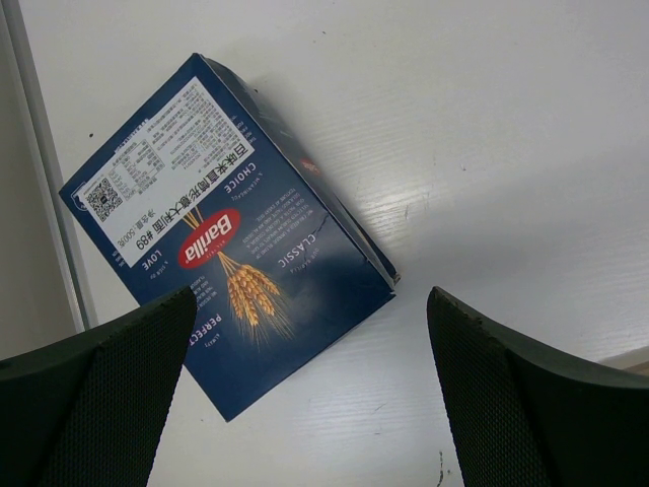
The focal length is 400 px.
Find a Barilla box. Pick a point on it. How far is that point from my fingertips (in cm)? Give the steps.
Where the fingertips would meet: at (308, 291), depth ≈ 14.9 cm
Barilla box: at (204, 197), depth ≈ 24.5 cm
Forward = object depth - fingertip depth = 24.5 - 14.9 = 9.6 cm
Right of the fingertips ≈ -6.8 cm
Down from the fingertips ≈ -4.7 cm
Total distance = sqrt(forward^2 + right^2 + down^2) = sqrt(9.6^2 + (-6.8)^2 + (-4.7)^2) = 12.7 cm
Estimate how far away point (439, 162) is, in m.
0.285
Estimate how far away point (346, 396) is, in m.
0.311
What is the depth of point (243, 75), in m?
0.313
